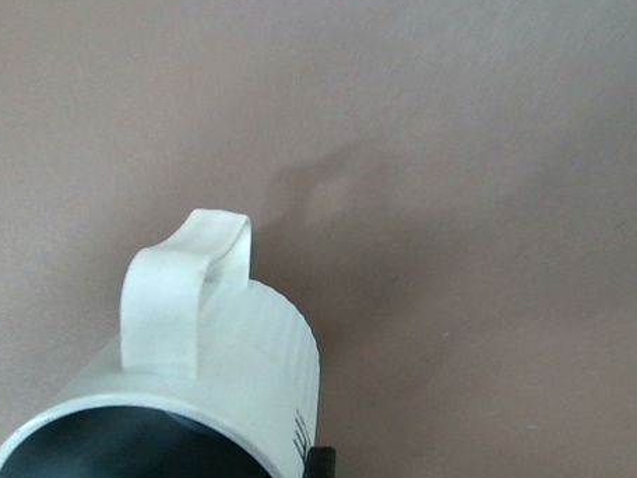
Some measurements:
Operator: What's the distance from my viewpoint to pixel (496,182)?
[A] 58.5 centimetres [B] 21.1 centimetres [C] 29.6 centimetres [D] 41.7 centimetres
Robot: B
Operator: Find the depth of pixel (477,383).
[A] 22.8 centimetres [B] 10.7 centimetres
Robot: A
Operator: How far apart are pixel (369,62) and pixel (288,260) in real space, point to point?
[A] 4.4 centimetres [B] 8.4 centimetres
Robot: B
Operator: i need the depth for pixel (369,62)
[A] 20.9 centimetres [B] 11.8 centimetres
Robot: A
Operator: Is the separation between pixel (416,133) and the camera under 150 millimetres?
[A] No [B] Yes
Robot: A
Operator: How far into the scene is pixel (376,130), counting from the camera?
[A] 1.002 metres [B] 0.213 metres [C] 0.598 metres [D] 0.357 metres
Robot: B
